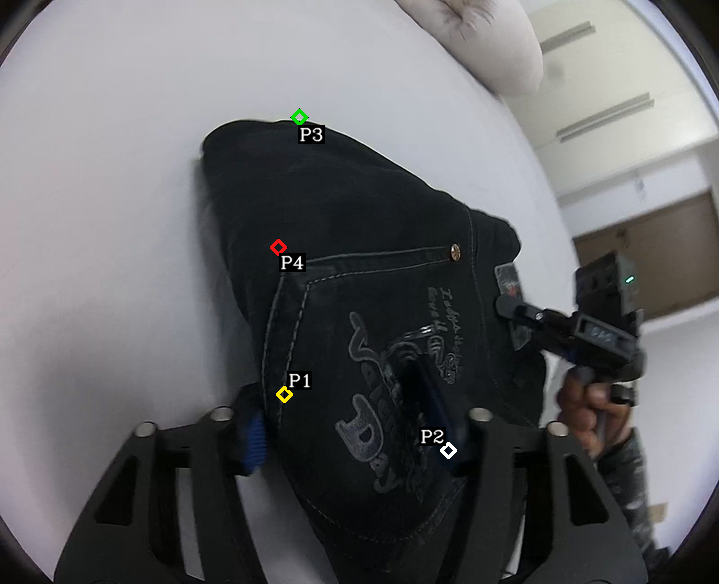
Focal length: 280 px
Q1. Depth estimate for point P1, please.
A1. 3.4 in

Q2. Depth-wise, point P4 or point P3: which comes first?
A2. Point P4

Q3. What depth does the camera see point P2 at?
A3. 2.7 in

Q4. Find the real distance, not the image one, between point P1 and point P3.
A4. 6.3 in

